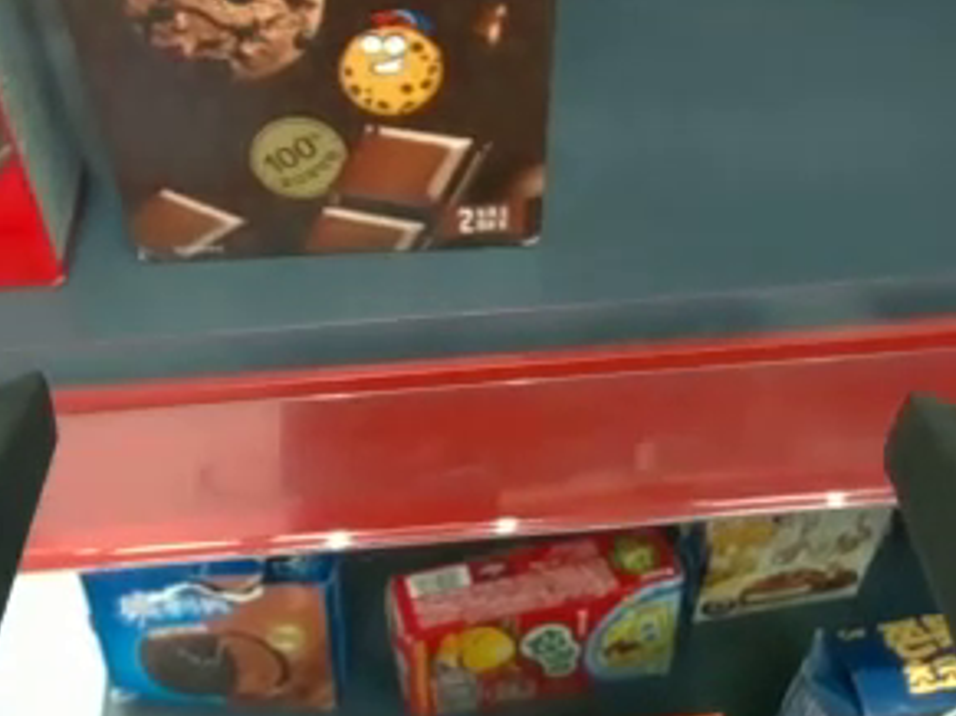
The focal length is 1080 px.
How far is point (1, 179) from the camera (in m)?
0.21
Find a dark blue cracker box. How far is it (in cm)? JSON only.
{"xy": [221, 632], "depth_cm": 54.1}
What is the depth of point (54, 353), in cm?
21.5
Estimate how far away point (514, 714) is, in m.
0.56
